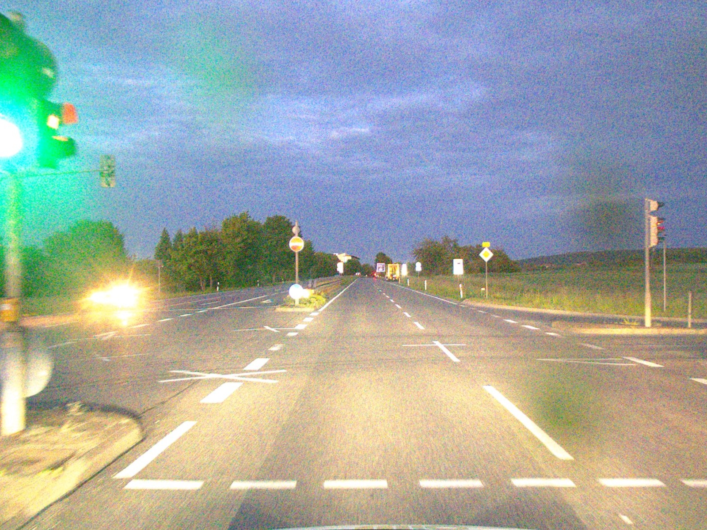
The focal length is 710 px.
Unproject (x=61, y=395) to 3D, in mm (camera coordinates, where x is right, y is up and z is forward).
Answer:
(-3642, -1555, 9013)

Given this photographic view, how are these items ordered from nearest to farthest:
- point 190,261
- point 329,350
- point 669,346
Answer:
1. point 329,350
2. point 669,346
3. point 190,261

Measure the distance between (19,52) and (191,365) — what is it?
276 inches

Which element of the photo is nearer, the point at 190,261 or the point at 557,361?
the point at 557,361

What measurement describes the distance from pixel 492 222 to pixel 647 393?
105ft

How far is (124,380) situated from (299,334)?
8.25 metres

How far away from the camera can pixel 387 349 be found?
14.9 m

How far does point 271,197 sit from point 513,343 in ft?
53.2

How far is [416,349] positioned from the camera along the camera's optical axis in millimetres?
15045

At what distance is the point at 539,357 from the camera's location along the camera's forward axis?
13707 mm

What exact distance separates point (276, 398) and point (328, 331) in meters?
10.6

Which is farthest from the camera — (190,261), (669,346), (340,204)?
(190,261)

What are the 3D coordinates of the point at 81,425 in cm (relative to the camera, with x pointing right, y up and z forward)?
(-245, -138, 652)

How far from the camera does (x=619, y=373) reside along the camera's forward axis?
11.6 metres

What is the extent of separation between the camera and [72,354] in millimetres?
14305

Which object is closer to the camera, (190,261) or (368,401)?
(368,401)

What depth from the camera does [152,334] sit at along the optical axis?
62.7ft

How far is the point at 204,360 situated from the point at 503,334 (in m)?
9.20

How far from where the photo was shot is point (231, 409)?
819 centimetres

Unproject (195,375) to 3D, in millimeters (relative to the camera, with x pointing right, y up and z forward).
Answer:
(-2391, -1593, 10884)

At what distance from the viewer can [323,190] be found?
3053 centimetres

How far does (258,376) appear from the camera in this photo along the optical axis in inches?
428
